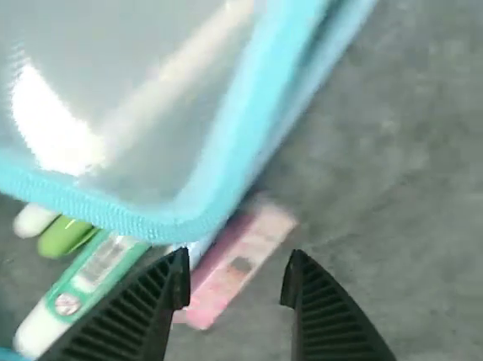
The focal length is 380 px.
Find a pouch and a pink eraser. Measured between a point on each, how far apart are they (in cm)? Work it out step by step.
Pouch: pixel (113, 101), depth ≈ 14.4 cm
Pink eraser: pixel (238, 268), depth ≈ 15.2 cm
Gap in the image plane ≈ 8.0 cm
Depth gap = 15.2 - 14.4 = 0.8 cm
Straight-line distance = sqrt(gap in the image plane^2 + depth gap^2) = sqrt(8.0^2 + 0.8^2) = 8.0 cm
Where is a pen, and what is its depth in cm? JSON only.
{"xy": [67, 236], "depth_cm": 15.0}
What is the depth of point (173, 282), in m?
0.12
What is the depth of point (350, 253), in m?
0.17
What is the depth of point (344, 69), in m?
0.14
